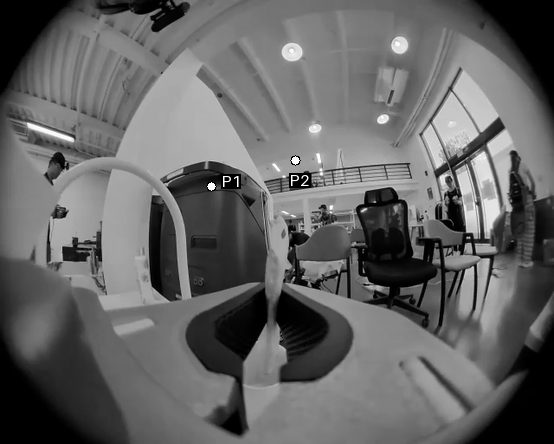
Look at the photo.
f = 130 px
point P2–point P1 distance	6.24 meters
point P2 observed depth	5.97 meters
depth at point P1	0.51 meters
